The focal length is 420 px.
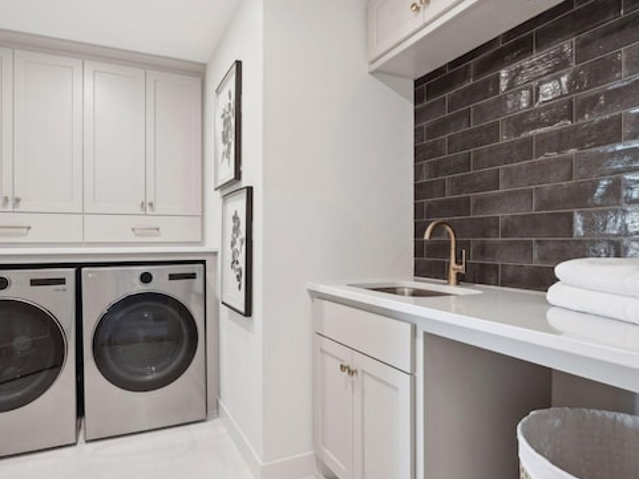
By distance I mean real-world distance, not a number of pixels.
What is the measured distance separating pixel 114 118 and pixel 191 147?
0.54 metres

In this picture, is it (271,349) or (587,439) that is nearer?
(587,439)

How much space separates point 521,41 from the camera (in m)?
1.74

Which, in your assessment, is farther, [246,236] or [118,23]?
[118,23]

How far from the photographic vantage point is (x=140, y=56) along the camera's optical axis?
9.13ft

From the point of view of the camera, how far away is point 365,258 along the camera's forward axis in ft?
6.95

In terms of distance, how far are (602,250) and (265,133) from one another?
1.36 metres

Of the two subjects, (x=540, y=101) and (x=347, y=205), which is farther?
(x=347, y=205)

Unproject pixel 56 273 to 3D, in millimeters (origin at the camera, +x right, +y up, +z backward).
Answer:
(-1418, -186, -2168)

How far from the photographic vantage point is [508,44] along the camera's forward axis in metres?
1.79

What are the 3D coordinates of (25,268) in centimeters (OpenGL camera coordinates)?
(-156, -16, -213)

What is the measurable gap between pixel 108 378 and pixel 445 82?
2.40 meters

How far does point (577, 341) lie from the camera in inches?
34.7

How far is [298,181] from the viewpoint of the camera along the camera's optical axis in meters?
1.94

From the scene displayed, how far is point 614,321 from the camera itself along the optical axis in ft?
3.45

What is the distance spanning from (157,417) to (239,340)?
0.75m

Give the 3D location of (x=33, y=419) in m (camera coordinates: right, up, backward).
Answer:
(-1.50, -0.95, -2.11)

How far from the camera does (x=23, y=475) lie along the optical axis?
192 cm

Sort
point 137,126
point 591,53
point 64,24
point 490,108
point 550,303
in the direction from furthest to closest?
point 137,126
point 64,24
point 490,108
point 591,53
point 550,303

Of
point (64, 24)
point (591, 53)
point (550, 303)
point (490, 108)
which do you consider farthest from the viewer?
point (64, 24)

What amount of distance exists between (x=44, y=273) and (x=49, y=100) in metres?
1.20

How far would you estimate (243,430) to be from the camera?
2.13 metres

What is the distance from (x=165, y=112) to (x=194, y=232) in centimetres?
89
